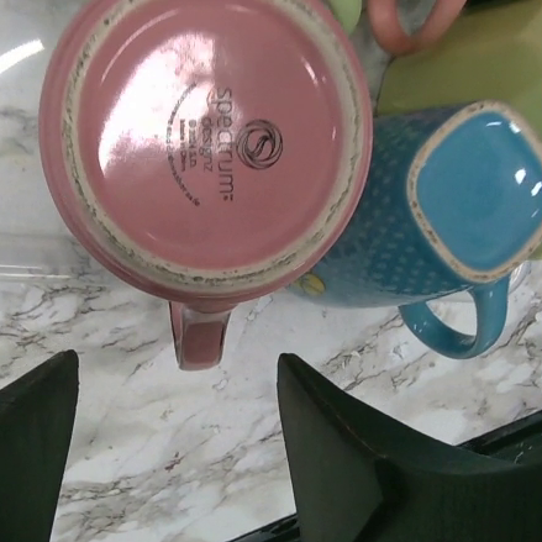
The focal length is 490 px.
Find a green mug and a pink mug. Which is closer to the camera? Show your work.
Green mug: pixel (520, 54), depth ~ 16.3 cm
Pink mug: pixel (204, 124), depth ~ 11.9 cm
Depths: 11.9 < 16.3
Closer to the camera: pink mug
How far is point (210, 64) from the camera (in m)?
0.115
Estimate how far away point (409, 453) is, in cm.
7.4
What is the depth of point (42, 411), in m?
0.115
